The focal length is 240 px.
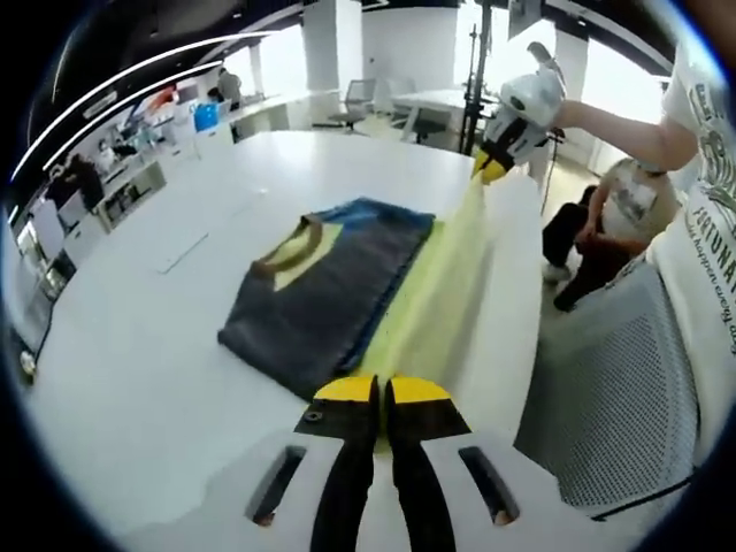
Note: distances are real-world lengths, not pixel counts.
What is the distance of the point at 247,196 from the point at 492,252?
519 millimetres

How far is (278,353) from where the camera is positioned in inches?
9.13

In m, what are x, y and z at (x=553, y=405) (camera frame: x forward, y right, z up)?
(0.177, 0.182, -0.139)

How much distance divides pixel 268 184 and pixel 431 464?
60.5cm

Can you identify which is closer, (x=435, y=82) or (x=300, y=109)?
(x=300, y=109)

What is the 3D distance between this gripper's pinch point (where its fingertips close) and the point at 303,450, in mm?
73

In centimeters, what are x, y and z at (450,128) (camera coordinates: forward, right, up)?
(237.4, 81.7, 164.7)

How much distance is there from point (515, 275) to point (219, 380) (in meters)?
0.41

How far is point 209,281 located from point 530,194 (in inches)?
27.04

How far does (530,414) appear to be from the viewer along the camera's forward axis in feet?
0.63

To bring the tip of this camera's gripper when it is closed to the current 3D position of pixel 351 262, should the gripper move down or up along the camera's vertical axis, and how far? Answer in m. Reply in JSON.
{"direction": "up", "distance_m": 0.063}

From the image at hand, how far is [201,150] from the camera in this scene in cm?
162.5

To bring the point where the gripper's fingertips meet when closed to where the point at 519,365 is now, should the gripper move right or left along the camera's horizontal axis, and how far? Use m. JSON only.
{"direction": "right", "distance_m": 0.159}

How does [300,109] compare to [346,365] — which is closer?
[346,365]

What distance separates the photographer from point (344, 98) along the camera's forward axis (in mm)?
3109

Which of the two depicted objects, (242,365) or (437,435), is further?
(242,365)

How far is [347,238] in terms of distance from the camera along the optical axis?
364 millimetres

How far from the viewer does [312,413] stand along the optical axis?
0.08 meters

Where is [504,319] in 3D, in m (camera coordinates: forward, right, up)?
(0.267, 0.153, -0.058)

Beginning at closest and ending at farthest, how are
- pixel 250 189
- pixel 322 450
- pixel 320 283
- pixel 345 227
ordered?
pixel 322 450 → pixel 320 283 → pixel 345 227 → pixel 250 189

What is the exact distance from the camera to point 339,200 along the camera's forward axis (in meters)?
0.45

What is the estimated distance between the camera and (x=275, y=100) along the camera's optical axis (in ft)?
8.31

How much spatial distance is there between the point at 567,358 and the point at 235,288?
43.0 cm

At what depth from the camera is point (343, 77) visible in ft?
10.41

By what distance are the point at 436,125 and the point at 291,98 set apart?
1.93 meters

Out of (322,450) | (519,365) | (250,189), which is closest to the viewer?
(322,450)

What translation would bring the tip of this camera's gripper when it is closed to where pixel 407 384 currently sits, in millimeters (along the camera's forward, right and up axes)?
(-26, 15, 1)
